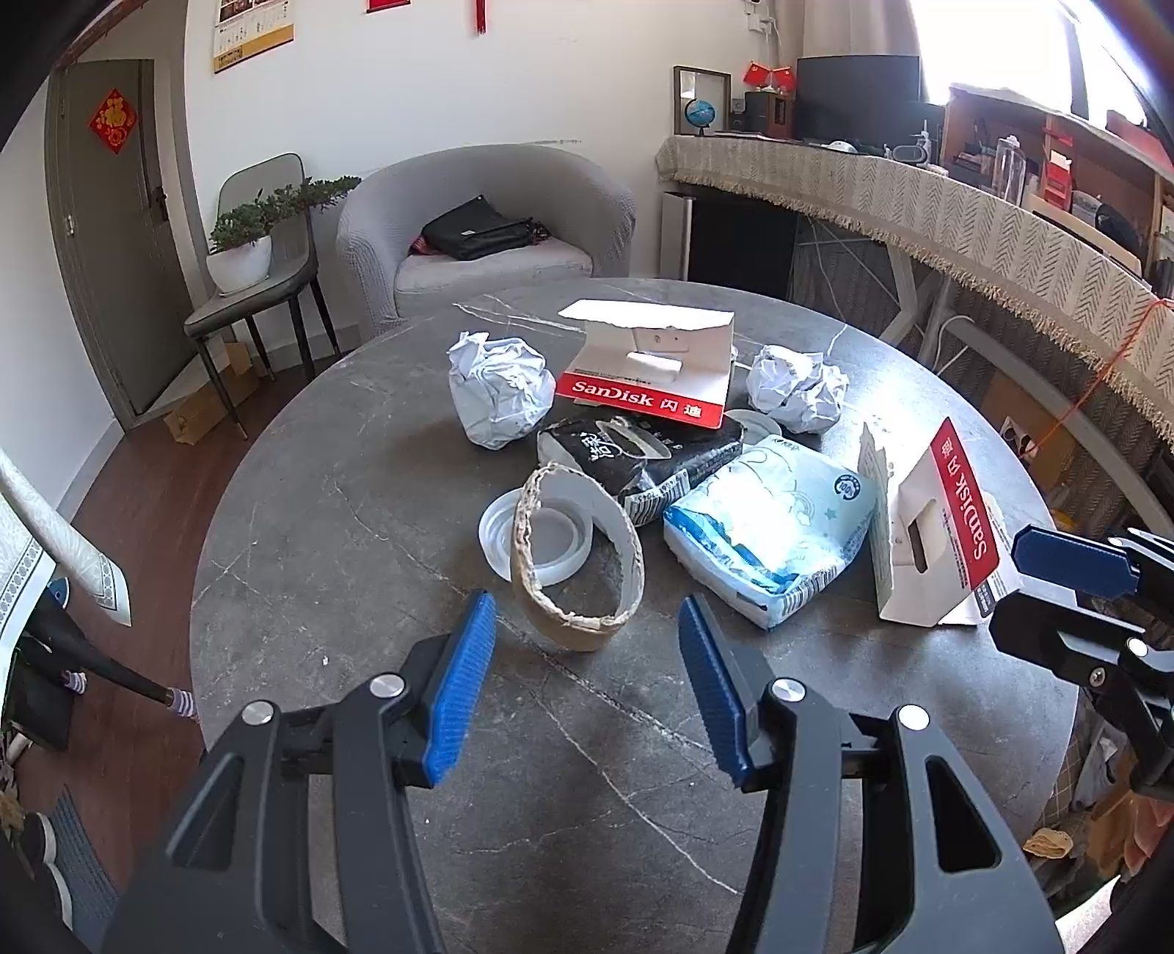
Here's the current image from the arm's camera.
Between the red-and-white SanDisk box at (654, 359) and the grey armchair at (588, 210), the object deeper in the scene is the grey armchair.
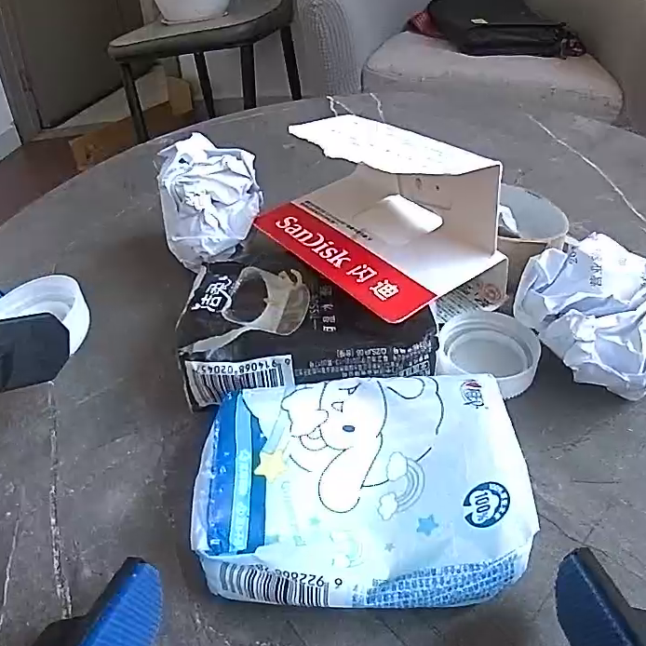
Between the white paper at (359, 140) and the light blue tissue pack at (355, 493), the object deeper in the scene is the white paper.
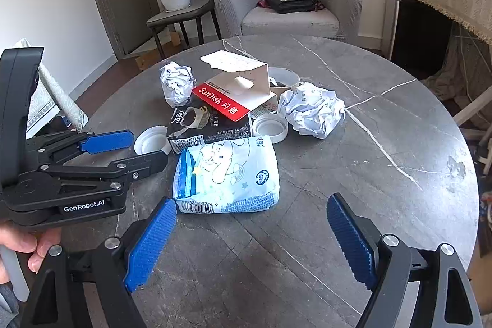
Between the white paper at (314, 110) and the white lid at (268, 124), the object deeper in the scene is the white lid.
